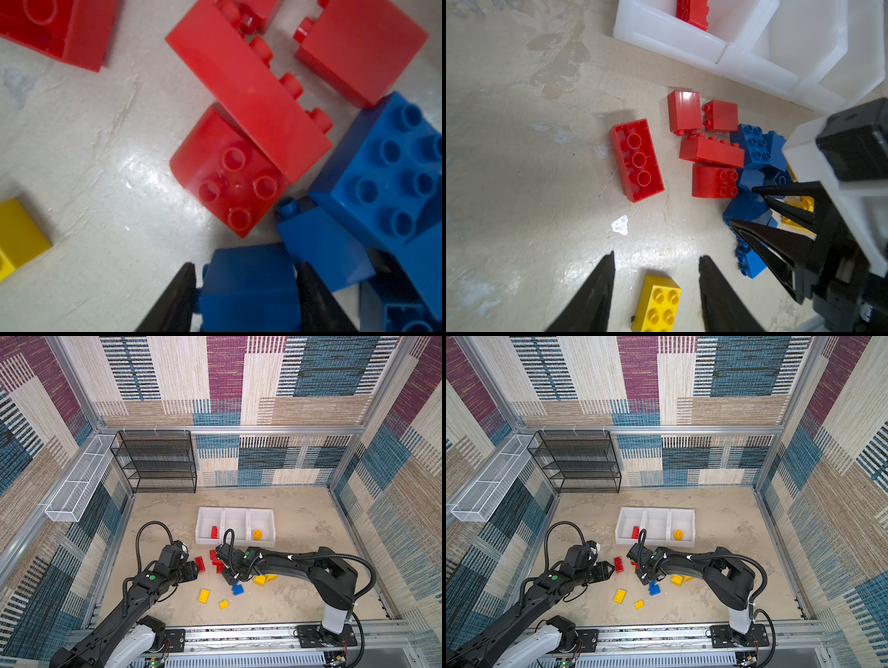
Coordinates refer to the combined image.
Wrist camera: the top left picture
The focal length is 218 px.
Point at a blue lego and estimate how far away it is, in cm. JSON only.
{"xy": [249, 298], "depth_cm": 8.3}
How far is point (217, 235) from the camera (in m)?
0.115
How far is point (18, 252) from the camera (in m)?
0.104
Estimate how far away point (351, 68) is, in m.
0.086
